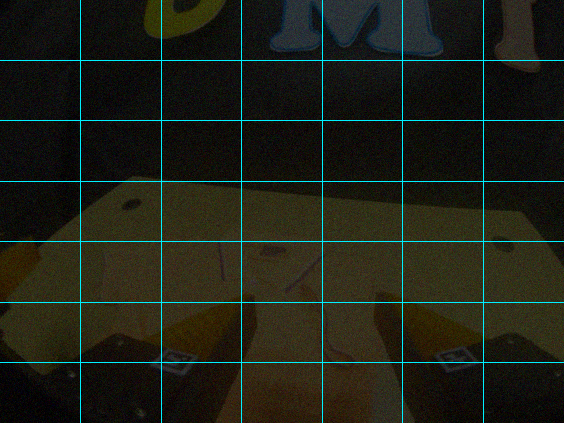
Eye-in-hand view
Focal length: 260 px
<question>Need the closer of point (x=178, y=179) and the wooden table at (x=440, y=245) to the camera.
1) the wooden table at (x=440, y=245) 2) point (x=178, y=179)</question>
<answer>1</answer>
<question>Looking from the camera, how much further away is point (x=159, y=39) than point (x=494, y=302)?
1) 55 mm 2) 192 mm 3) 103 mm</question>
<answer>2</answer>
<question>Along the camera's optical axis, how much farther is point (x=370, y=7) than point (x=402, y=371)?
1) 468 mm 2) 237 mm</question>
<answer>2</answer>
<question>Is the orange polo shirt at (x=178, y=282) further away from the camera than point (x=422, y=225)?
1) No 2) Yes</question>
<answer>1</answer>
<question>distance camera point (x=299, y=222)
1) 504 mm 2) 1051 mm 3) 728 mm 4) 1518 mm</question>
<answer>1</answer>
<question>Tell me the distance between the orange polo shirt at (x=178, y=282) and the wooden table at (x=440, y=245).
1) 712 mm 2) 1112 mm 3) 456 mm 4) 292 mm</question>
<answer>3</answer>
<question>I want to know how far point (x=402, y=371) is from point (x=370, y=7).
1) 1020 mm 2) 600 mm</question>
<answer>2</answer>
